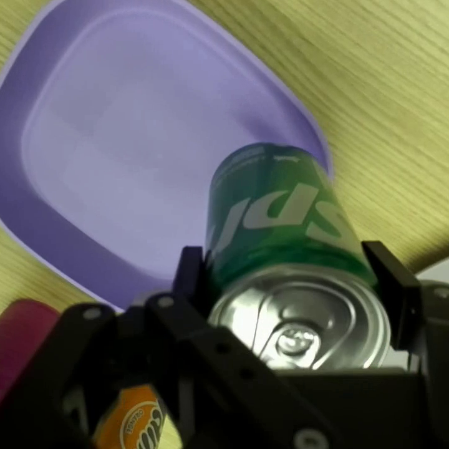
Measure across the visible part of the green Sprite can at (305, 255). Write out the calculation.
True span: about 4.8 cm
Opposite edges: (205, 261), (362, 252)
Span in the image = sqrt((362 - 205)^2 + (261 - 252)^2) = 157 px
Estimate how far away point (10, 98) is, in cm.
25.4
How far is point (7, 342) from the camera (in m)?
0.313
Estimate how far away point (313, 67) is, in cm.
23.8
